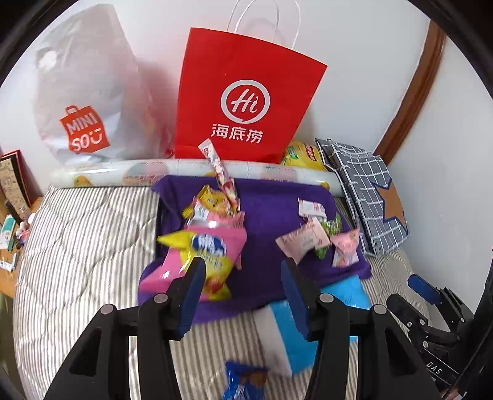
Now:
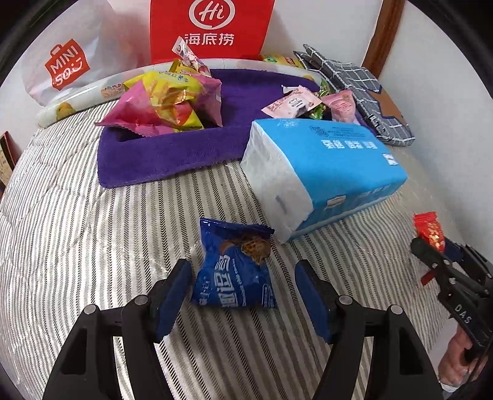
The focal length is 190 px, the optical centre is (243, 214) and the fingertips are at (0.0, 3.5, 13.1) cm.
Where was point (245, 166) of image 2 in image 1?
[256, 319]
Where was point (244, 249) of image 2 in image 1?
[252, 381]
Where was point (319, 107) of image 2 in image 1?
[326, 246]
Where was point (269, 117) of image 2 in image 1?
[281, 252]
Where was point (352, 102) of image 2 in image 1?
[356, 239]
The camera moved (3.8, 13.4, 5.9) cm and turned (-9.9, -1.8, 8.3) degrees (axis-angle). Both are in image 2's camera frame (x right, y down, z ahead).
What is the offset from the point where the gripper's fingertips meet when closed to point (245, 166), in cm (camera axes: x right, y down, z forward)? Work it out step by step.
In image 1: (256, 319)
Lens distortion: too large to triangulate
Estimated depth ≈ 17.2 cm
Right of the camera = (x − centre x) × depth / focal length = (245 − 243) × 17.2 / 190 = 0.2 cm
Down from the camera = (y − centre y) × depth / focal length = (166 − 214) × 17.2 / 190 = -4.3 cm
Offset = (right, down, depth) − fingertips = (0.2, -4.3, 17.2) − (0.0, 3.5, 13.1) = (0.2, -7.8, 4.1) cm
Between the fingers? no
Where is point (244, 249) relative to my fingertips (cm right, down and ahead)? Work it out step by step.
In image 1: (252, 381)
Lens distortion: too large to triangulate
Estimated depth ≈ 12.5 cm
Right of the camera = (x − centre x) × depth / focal length = (244 − 243) × 12.5 / 190 = 0.1 cm
Down from the camera = (y − centre y) × depth / focal length = (249 − 214) × 12.5 / 190 = 2.3 cm
Offset = (right, down, depth) − fingertips = (0.1, 2.3, 12.5) − (0.0, 3.5, 13.1) = (0.1, -1.2, -0.6) cm
Between the fingers? maybe
